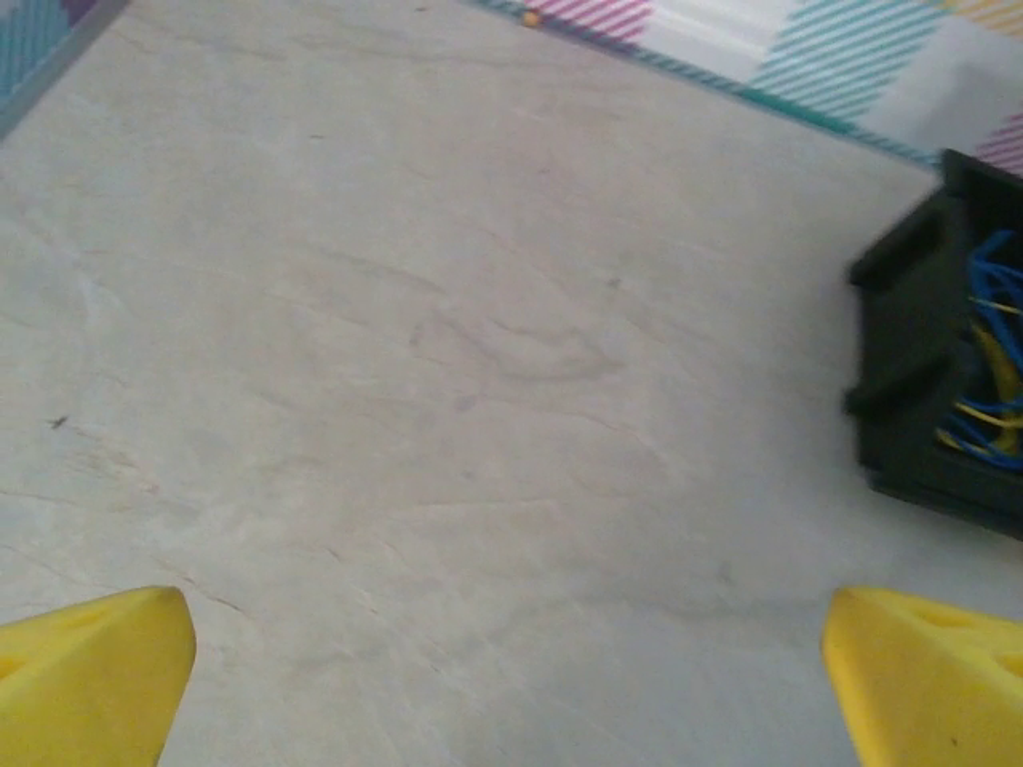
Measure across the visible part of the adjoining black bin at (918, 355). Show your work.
Physical span ~ 16.0 cm
Edge pixels: (934, 192), (934, 507)
Apparent span = 507 - 192 = 315 px
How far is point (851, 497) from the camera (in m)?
0.31
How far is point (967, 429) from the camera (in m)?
0.31
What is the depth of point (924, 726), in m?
0.07
